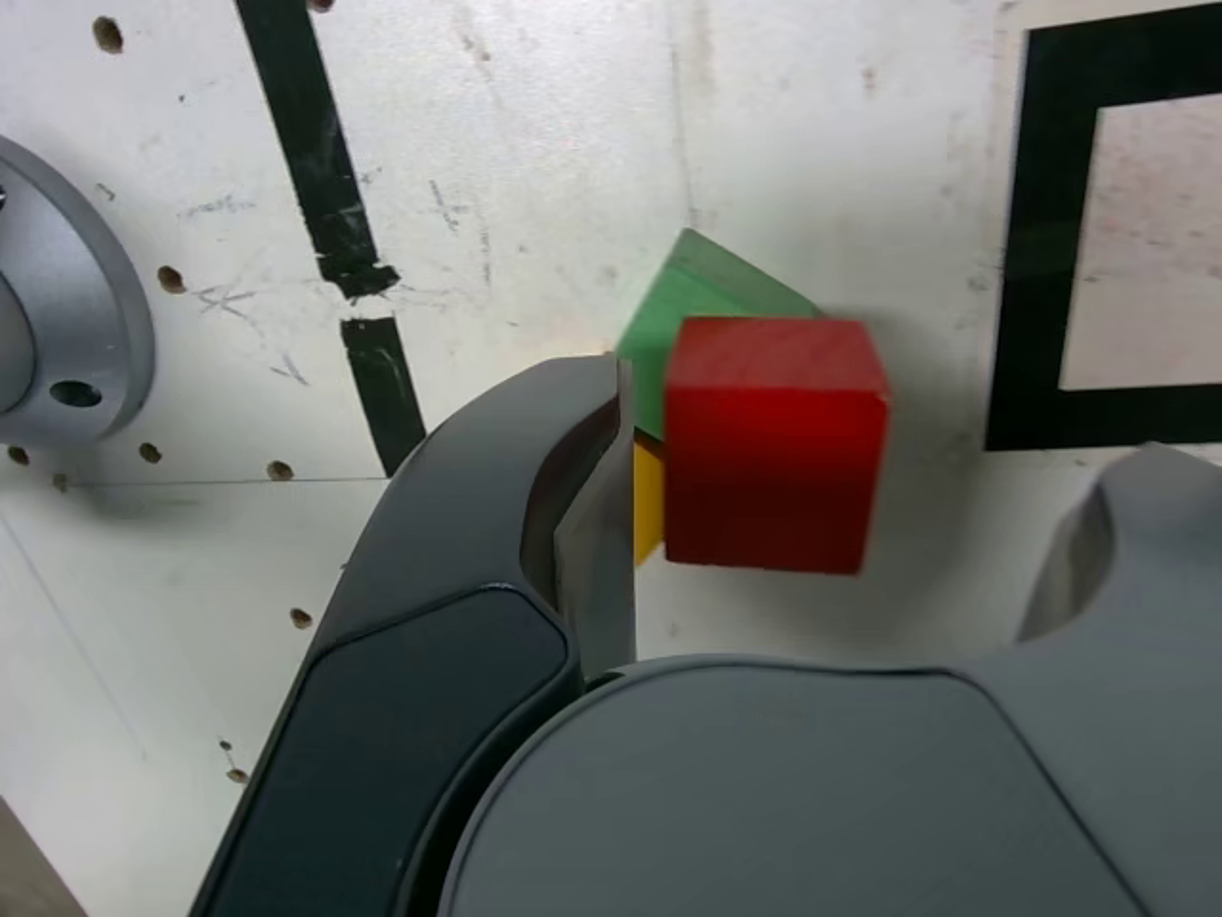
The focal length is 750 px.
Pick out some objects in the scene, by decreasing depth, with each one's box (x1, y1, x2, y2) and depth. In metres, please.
1. gray metal flange: [0, 138, 155, 447]; 0.225 m
2. green block: [617, 229, 821, 439]; 0.163 m
3. red cube: [664, 317, 890, 573]; 0.131 m

